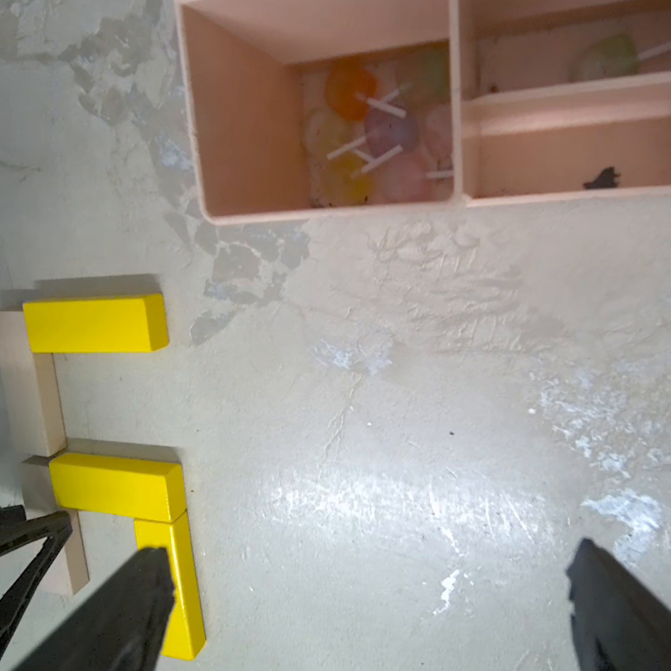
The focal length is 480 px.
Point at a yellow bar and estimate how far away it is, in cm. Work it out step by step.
Pixel: (86, 326)
Endpoints: (94, 299), (97, 352)
Apparent span = sqrt((97 - 94)^2 + (352 - 299)^2) = 53 px
True span ≈ 3.0 cm
Depth = focal length * true span / apparent span = 480 * 3.0 / 53 = 27.2 cm
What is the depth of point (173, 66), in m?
0.25
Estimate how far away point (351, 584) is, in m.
0.28
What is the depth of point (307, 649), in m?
0.30
